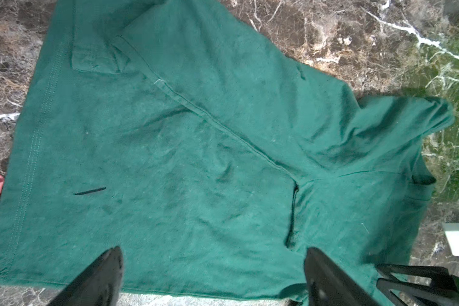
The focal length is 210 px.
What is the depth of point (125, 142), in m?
0.25
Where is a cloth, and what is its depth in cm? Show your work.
Pixel: (233, 155)
Edge pixels: (24, 105), (419, 221)
Span in the image = √((419 − 24)² + (221 − 105)²) = 412 px
Actual span ≈ 61.1 cm
Distance = focal length × actual span / span in the image = 210 × 61.1 / 412 = 31.1 cm
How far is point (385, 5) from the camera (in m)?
0.36
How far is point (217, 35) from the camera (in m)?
0.27
